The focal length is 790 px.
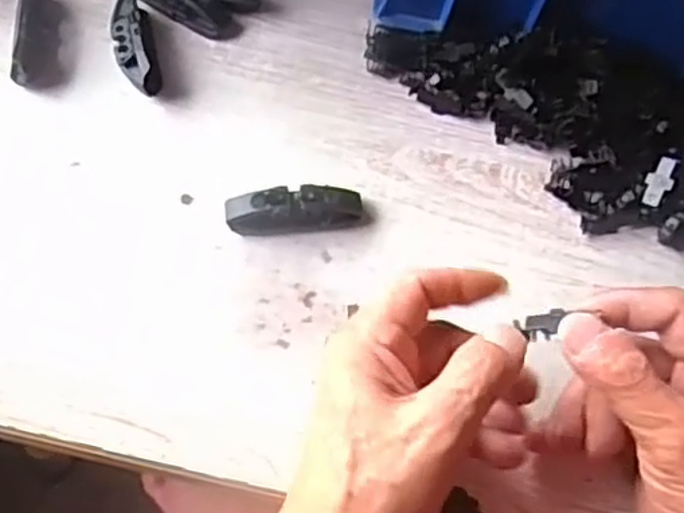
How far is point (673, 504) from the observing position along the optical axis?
32.1 cm

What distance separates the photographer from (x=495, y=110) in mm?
471

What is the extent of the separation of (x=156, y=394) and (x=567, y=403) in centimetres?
19.4

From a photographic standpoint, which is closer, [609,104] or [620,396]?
[620,396]

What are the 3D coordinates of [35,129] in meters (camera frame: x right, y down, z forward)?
(-0.175, -0.072, 0.438)

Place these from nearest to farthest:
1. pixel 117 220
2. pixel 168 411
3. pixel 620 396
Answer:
pixel 620 396
pixel 168 411
pixel 117 220

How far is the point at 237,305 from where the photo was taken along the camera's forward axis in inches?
16.10

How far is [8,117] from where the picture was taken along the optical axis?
43.9 cm

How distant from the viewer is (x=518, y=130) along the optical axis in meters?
0.47

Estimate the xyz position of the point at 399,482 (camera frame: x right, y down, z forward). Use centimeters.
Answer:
(2.0, 8.2, 29.5)

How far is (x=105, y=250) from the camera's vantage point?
41.8 cm

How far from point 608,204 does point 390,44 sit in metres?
0.16

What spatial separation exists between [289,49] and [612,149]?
197 millimetres

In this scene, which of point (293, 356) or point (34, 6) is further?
point (34, 6)

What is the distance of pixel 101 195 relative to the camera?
0.43 m

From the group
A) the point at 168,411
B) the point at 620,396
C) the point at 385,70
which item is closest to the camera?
the point at 620,396

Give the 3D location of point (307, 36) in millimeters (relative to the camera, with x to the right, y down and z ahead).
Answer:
(-22, -137, 487)

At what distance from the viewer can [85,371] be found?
1.283ft

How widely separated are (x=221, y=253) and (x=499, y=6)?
21.7cm

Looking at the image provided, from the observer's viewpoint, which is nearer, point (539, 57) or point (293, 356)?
point (293, 356)

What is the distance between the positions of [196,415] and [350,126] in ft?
0.61

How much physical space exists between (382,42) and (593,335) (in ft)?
0.77

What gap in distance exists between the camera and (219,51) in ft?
1.55
